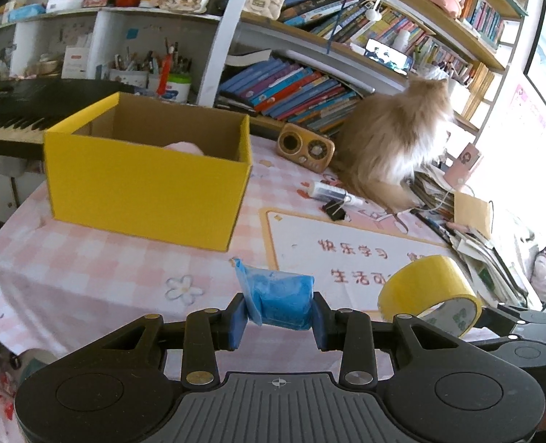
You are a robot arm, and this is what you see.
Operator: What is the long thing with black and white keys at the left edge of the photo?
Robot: It is a piano-style musical keyboard.
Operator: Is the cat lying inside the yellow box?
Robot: No, it's outside the box.
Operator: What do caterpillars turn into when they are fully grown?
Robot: Caterpillars turn into butterflies or moths.
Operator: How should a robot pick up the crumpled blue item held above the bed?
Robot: Pinch it gently.
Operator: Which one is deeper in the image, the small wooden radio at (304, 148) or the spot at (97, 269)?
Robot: Between the spot at (97, 269) and the small wooden radio at (304, 148), the greater distance from the camera belongs to the small wooden radio.
